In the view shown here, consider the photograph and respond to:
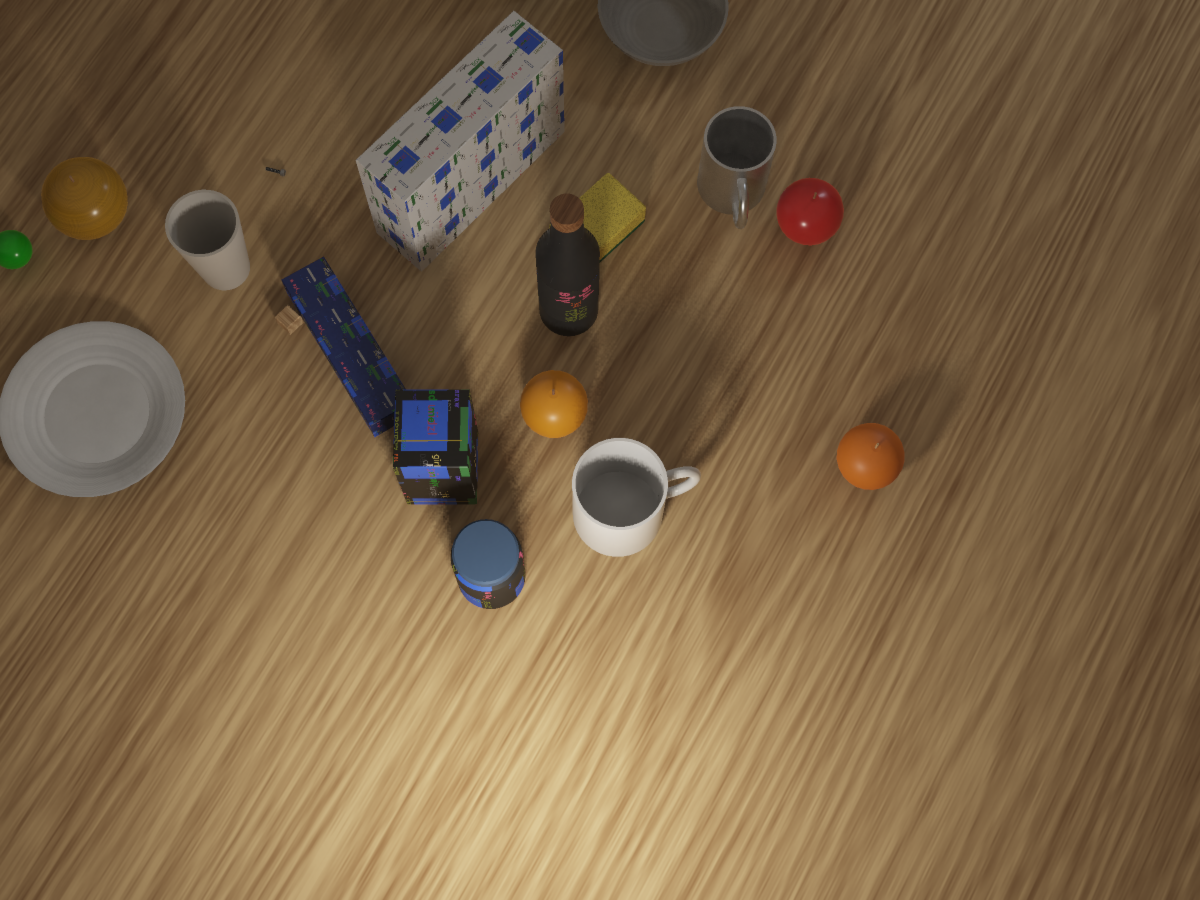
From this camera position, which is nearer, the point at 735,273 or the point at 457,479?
the point at 457,479

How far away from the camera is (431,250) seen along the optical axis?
1608 mm

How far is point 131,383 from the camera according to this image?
1584 mm

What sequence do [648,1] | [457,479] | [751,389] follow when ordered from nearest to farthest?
[457,479], [751,389], [648,1]

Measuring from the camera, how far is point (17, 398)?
5.139 feet

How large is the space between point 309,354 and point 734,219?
1.475 ft

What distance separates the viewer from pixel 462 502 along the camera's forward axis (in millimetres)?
1549

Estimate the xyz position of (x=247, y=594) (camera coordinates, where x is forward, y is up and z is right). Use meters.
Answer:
(1.527, -0.138, -0.337)

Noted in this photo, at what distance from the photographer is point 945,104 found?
169.0cm

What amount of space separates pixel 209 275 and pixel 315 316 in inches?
4.40

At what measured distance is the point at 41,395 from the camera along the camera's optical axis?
1576 mm

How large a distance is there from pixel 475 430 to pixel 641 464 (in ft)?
0.536

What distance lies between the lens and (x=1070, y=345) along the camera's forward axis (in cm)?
161.2

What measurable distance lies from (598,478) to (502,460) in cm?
9.6

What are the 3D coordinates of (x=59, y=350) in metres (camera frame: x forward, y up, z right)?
(1.583, 0.099, -0.536)

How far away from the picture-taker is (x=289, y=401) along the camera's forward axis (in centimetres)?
158.5
